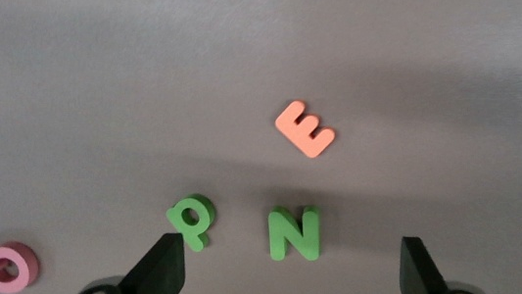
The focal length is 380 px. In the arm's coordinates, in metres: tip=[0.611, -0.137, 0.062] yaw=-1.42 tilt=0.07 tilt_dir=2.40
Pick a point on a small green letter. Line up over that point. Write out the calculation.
Small green letter: at (284, 227)
Going straight down, the gripper lands at: (305, 199)
Error right in the picture ~ -0.012 m
Error up in the picture ~ -0.014 m
Picture right, in the arm's axes = (cos(yaw), sin(yaw)) = (cos(-1.42), sin(-1.42)) = (0.150, -0.989)
Picture up, in the arm's axes = (-sin(yaw), cos(yaw)) = (0.989, 0.150)
Move = error right * picture right + error up * picture up = -0.012 * (0.150, -0.989) + (-0.014) * (0.989, 0.150) = (-0.016, 0.010) m
Goal = tip + move = (0.611, -0.137) + (-0.016, 0.010) = (0.595, -0.127) m
Length of the move = sqrt((-0.016)**2 + 0.010**2) = 0.019 m
Lined up to begin with (within 0.02 m)? 0.019 < 0.02, so yes
